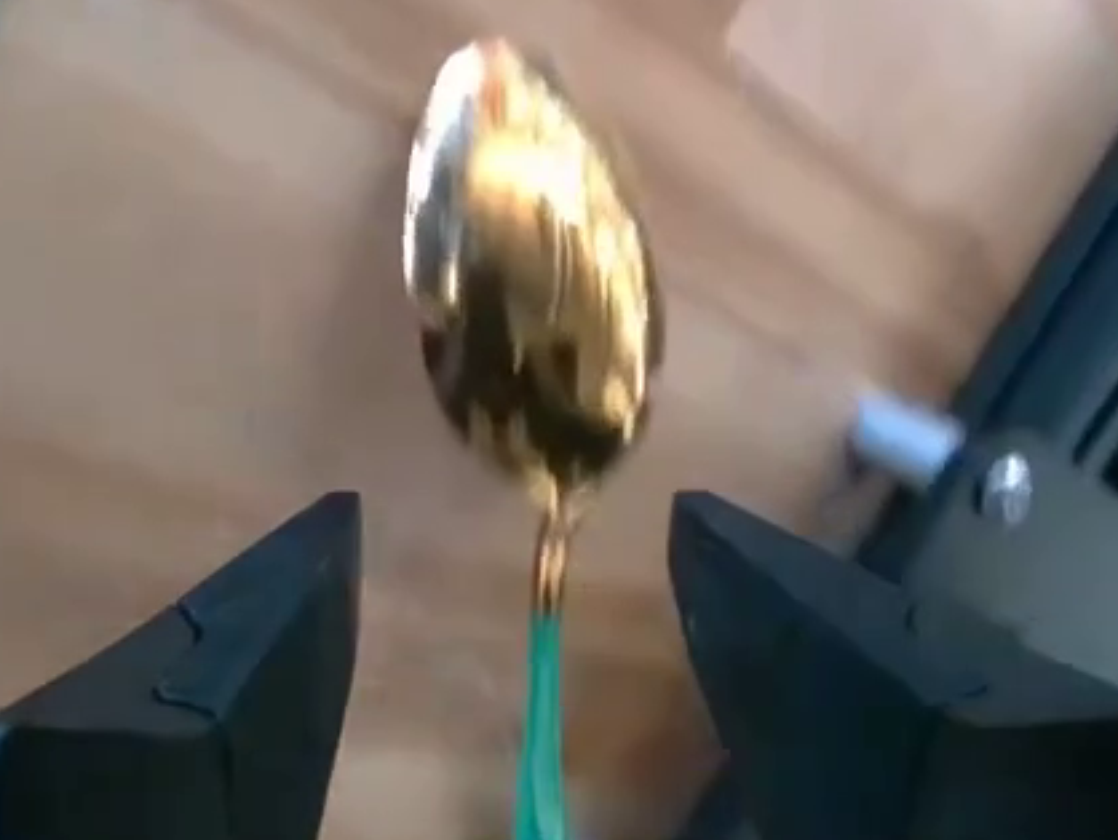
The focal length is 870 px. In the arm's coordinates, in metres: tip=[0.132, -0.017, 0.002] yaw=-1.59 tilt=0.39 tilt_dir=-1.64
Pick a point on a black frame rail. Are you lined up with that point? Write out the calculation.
Black frame rail: pixel (1100, 402)
Spot straight below the gripper: (464, 462)
Gap right in the picture: about 0.134 m
Gap up in the picture: about -0.009 m, ignoring height (the point only appears above the landing spot because of the viewpoint)
Picture right, in the arm's axes = (cos(yaw), sin(yaw)) = (cos(-1.59), sin(-1.59)) = (-0.019, -1.000)
Picture up, in the arm's axes = (-sin(yaw), cos(yaw)) = (1.000, -0.019)
Move = gap right * picture right + gap up * picture up = 0.134 * (-0.019, -1.000) + (-0.009) * (1.000, -0.019) = (-0.012, -0.134) m
Goal = tip + move = (0.132, -0.017) + (-0.012, -0.134) = (0.120, -0.151) m
Distance to move = sqrt((-0.012)^2 + (-0.134)^2) = 0.135 m
Lined up (within 0.02 m)? 0.135 >= 0.02, so no
